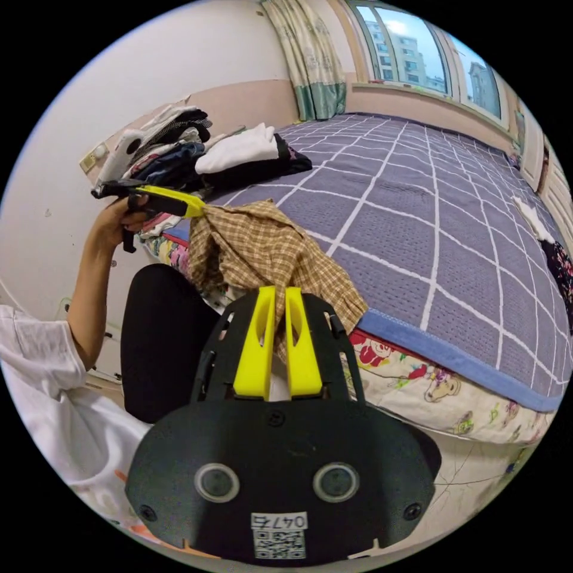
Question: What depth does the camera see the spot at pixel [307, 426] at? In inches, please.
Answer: 1.7 in

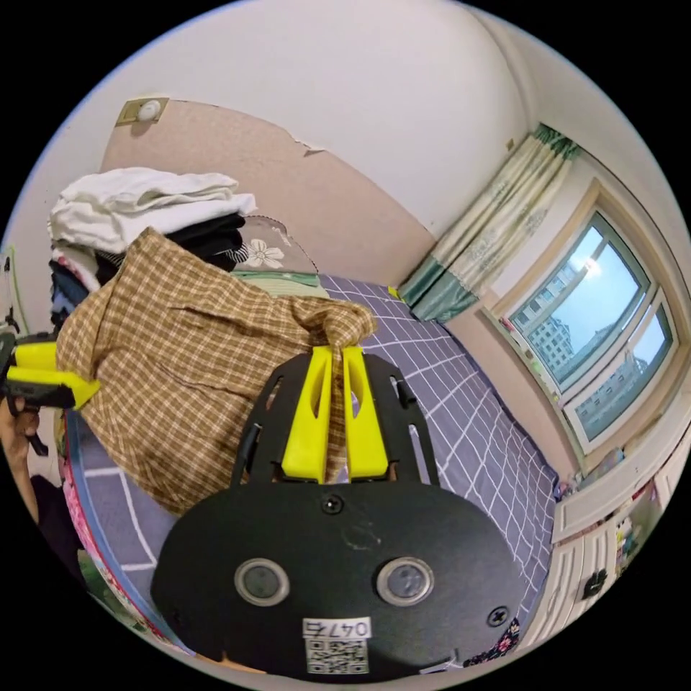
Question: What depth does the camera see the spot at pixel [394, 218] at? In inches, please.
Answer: 44.1 in

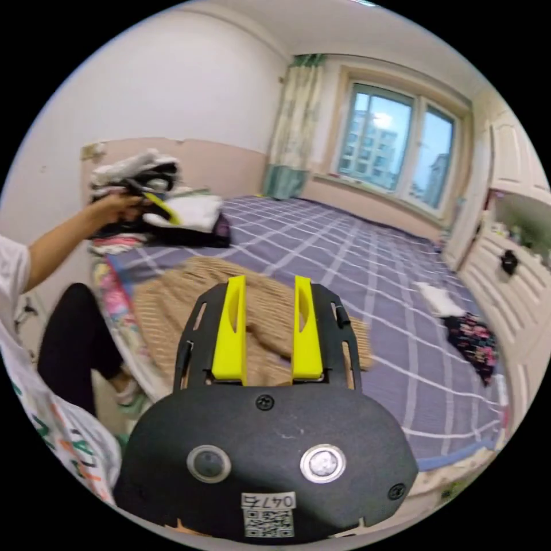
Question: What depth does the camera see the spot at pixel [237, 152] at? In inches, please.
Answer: 58.0 in

